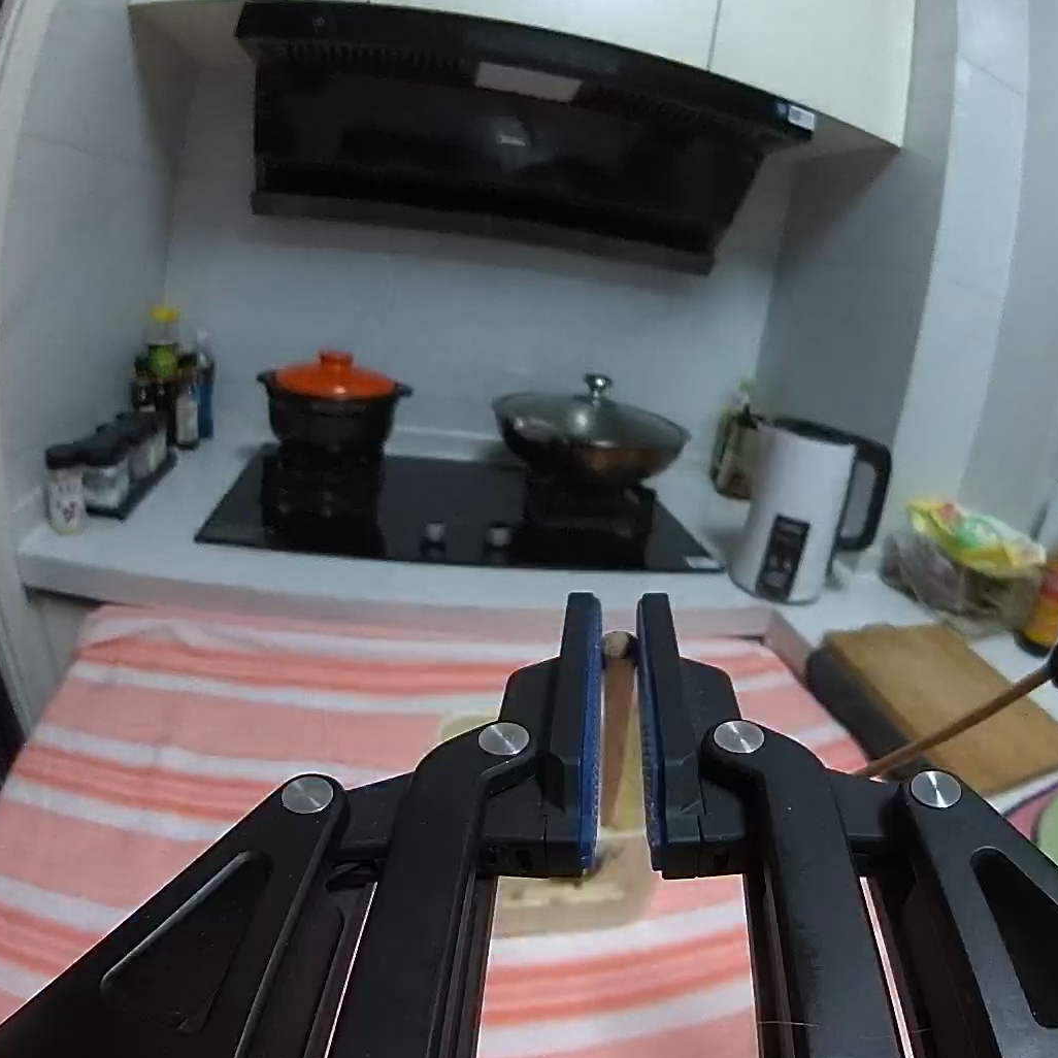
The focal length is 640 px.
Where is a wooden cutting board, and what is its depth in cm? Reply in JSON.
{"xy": [924, 672], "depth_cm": 66.9}
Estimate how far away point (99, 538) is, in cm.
62.2
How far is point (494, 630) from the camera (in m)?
0.726
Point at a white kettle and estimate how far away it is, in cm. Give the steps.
Position in the image: (792, 538)
Opposite edges: (790, 601), (832, 428)
Apparent span = sqrt((832 - 790)^2 + (601 - 428)^2) = 178 px
True span ≈ 24.6 cm
Distance = focal length * true span / apparent span = 640 * 24.6 / 178 = 88.4 cm
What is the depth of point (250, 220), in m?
1.012
